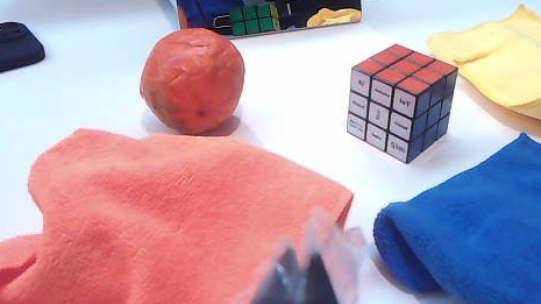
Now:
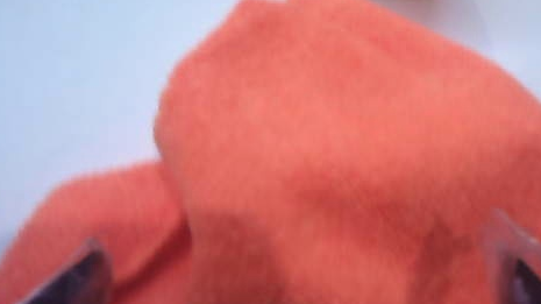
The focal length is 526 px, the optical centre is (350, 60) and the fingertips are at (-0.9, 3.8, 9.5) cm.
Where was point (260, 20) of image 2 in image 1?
[85, 135]
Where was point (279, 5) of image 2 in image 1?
[99, 130]
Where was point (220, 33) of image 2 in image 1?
[63, 142]
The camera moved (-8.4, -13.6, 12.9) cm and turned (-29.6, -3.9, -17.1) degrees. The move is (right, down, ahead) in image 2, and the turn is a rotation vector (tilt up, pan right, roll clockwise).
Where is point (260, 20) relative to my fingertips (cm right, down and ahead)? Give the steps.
Same point in image 1: (85, 135)
Lens distortion: small
With the camera's turn undone = (85, 135) rotated by (29.6, 3.9, 17.1) degrees = (136, -226)
Disparity in y = -226 − 20 = -246 px
Pixels from centre = -226 − 60 = -286 px
Depth = (focal length × move down − pixels from centre × move ahead) / disparity = (526 × (-13.6) − (-286) × 12.9) / (-246) = (-7153.6 − (-3689.4)) / (-246) = -3464.2 / (-246) = 14.1 cm
Right of the camera = (x − centre x) × depth / focal length = (260 − 350) × 14.1 / 526 = -2.4 cm
Down from the camera = (y − centre y) × depth / focal length = (20 − 60) × 14.1 / 526 = -1.1 cm
Offset = (right, down, depth) − fingertips = (-2.4, -1.1, 14.1) − (-0.9, 3.8, 9.5) = (-1.5, -4.9, 4.6) cm
Would the fingertips close on that exact spot? no
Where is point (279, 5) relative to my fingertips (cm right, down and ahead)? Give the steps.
Same point in image 1: (99, 130)
Lens distortion: small
With the camera's turn undone = (99, 130) rotated by (29.6, 3.9, 17.1) degrees = (151, -228)
Disparity in y = -228 − 5 = -233 px
Pixels from centre = -228 − 60 = -288 px
Depth = (focal length × move down − pixels from centre × move ahead) / disparity = (526 × (-13.6) − (-288) × 12.9) / (-233) = (-7153.6 − (-3715.2)) / (-233) = -3438.4 / (-233) = 14.8 cm
Right of the camera = (x − centre x) × depth / focal length = (279 − 350) × 14.8 / 526 = -2.0 cm
Down from the camera = (y − centre y) × depth / focal length = (5 − 60) × 14.8 / 526 = -1.5 cm
Offset = (right, down, depth) − fingertips = (-2.0, -1.5, 14.8) − (-0.9, 3.8, 9.5) = (-1.1, -5.3, 5.3) cm
Would the fingertips close on that exact spot? no
